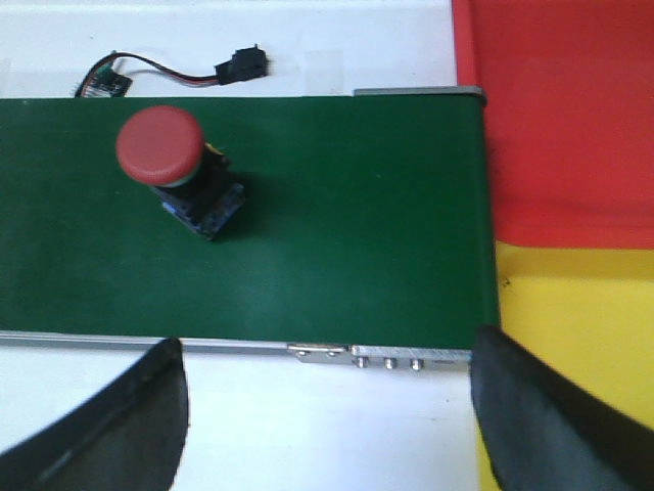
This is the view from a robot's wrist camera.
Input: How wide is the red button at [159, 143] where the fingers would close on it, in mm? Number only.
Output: 36
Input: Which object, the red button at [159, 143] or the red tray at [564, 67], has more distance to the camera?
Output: red tray
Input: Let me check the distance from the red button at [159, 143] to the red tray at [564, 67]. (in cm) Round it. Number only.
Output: 31
